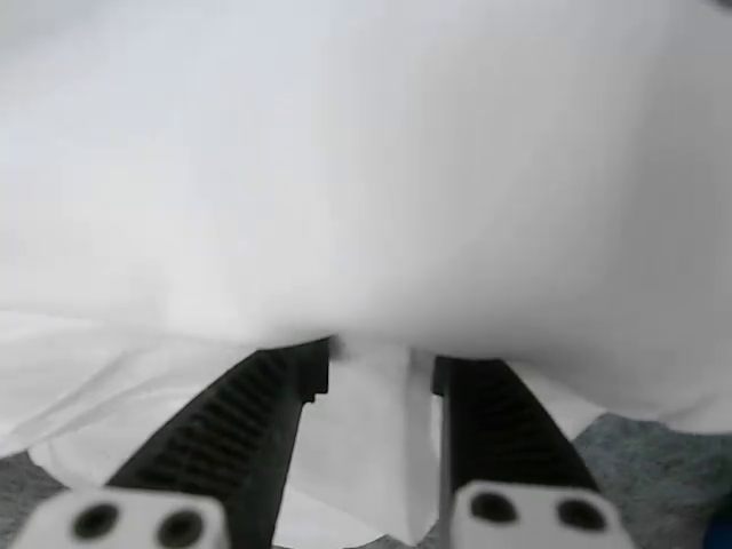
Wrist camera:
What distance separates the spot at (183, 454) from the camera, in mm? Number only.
86
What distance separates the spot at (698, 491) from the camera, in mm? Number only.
157
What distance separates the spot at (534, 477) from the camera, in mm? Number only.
83
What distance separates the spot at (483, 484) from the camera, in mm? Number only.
79
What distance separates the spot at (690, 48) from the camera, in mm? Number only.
80
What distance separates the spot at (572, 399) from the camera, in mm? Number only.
136
